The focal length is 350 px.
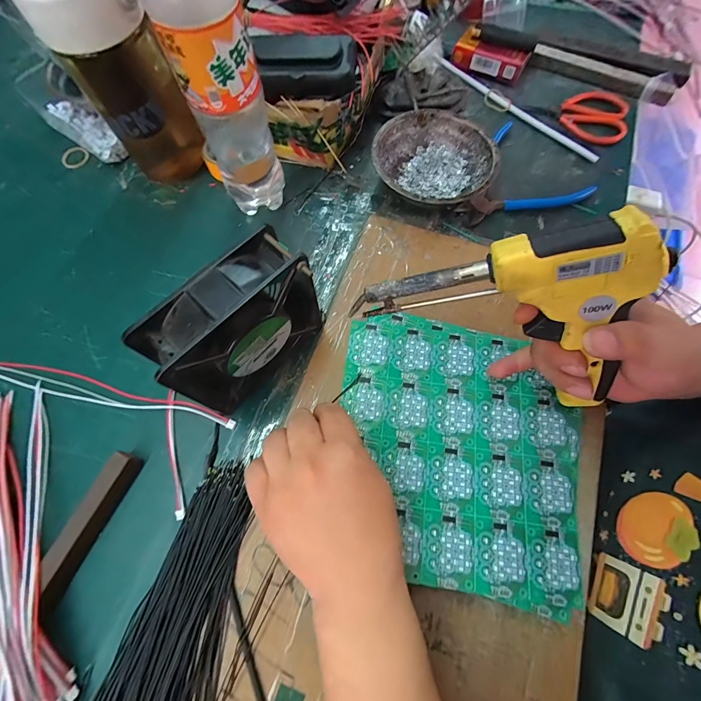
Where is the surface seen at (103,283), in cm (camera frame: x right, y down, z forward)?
(-25.2, -6.8, 35.9)

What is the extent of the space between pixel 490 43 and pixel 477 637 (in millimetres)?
625

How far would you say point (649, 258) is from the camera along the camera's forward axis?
19.2cm

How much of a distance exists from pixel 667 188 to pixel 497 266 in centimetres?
52.9

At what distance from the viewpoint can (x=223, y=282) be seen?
22.0 cm

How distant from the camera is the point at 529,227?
15.15 inches

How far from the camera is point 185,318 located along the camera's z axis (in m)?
0.22

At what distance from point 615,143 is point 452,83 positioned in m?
0.21

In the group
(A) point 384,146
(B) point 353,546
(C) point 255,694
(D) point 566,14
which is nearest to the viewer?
(B) point 353,546

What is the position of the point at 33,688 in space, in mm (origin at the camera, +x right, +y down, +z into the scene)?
(-206, 220, 229)

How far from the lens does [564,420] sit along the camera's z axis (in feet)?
0.96

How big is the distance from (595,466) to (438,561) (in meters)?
0.15

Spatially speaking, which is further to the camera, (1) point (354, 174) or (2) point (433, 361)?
(1) point (354, 174)

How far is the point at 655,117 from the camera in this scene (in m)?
0.45

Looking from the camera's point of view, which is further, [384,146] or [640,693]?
[384,146]

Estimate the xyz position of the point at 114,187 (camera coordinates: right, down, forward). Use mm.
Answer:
(-272, -187, 405)

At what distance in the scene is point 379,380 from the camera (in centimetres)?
30.5

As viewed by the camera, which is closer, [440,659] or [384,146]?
[440,659]

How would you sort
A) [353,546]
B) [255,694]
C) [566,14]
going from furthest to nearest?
[566,14] → [255,694] → [353,546]

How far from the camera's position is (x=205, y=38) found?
8.94 inches

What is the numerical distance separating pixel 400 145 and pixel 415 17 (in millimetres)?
207

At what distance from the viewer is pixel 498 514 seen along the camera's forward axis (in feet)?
0.88

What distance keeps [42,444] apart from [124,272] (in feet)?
0.57
